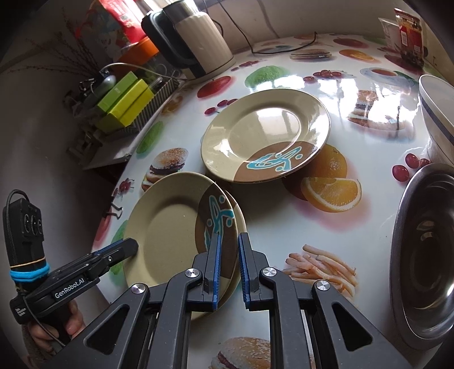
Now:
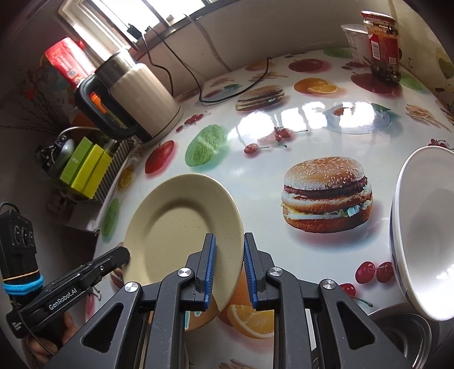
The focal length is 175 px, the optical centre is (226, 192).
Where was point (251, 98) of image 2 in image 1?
[303, 54]
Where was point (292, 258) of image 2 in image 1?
[354, 140]
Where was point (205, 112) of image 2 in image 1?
[260, 59]
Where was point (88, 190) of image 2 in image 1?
[126, 118]
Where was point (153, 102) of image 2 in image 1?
[213, 44]
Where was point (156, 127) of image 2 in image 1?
[212, 65]
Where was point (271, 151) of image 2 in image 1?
[325, 81]
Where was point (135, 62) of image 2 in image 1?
[199, 10]
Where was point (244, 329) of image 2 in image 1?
[319, 202]
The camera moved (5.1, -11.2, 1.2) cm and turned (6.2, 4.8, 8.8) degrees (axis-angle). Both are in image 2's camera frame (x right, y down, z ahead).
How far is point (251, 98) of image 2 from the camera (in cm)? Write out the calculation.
In image 1: (303, 54)
Lens distortion: too large to triangulate
Estimated depth ≈ 28.9 cm
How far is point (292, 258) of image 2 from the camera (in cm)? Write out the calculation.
In image 1: (354, 140)
Lens distortion: too large to triangulate
Estimated depth ≈ 13.8 cm
